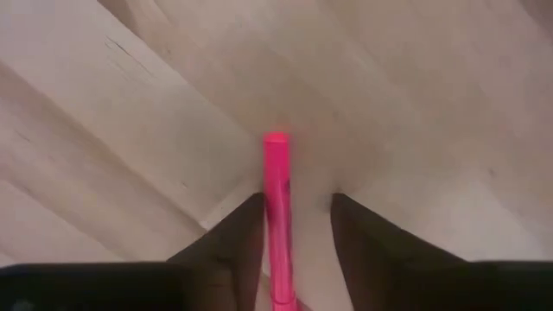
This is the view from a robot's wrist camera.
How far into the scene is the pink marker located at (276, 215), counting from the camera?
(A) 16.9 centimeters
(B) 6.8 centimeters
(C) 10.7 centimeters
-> (C)
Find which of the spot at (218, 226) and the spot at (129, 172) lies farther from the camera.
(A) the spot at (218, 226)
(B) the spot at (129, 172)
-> (B)
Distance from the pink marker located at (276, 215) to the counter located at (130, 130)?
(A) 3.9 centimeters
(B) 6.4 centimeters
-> (B)
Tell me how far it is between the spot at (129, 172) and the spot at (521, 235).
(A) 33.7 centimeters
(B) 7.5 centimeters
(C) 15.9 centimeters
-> (C)
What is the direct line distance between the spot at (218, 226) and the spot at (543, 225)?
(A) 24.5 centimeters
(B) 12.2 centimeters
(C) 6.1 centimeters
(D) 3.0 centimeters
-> (B)
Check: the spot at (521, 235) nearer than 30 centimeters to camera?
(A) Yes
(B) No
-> (A)
